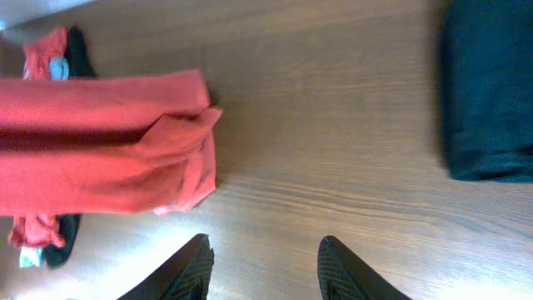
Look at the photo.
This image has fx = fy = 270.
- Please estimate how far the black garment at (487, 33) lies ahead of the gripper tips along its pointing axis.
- 22.4 cm
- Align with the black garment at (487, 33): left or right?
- right
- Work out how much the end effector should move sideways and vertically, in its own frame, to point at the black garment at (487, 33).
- 22.4 cm right, 6.5 cm up
